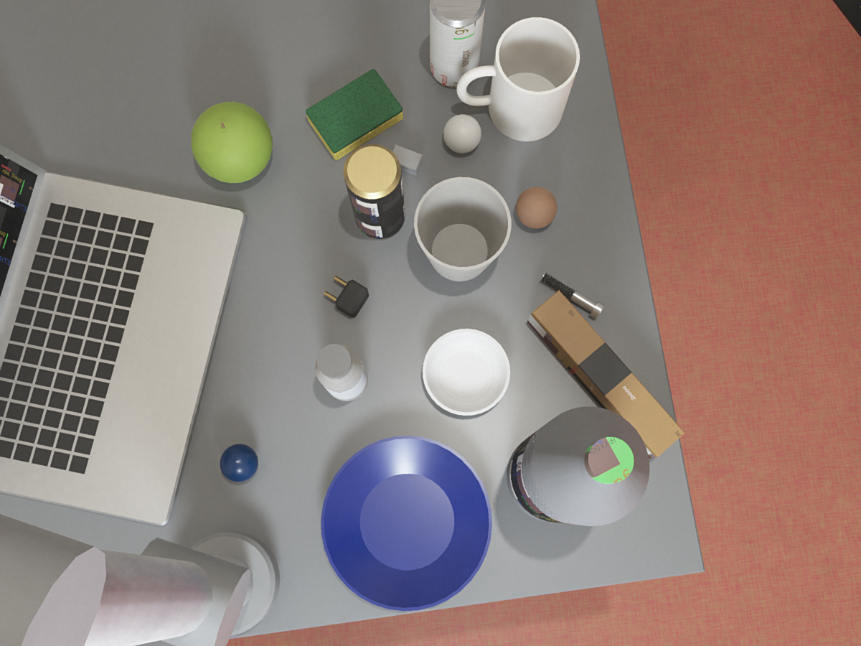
Seen from the camera, the point at 94,626 lies at a depth of 434 mm.
In this photo, of the bottle @ 341,372 and the sponge @ 354,114, the more distant one is the sponge.
The estimated depth of the ball @ 536,207 from the camera is 914 mm.
Measured from the camera, the point at 188,144 is 973 mm away.
Measured from the camera, the closer of the point at 260,637 and the point at 237,548 is the point at 237,548.
